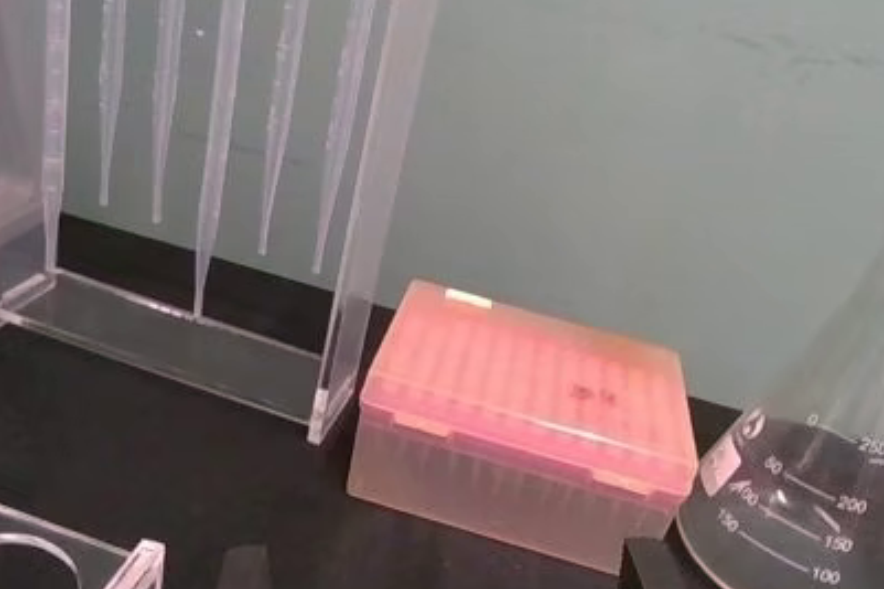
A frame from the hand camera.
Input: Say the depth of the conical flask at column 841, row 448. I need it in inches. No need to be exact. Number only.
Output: 11
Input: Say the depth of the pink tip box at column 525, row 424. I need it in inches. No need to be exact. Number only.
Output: 12
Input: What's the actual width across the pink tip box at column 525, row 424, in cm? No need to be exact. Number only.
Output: 11
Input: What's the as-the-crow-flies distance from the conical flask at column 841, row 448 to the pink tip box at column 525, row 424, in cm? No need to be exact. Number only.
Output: 10
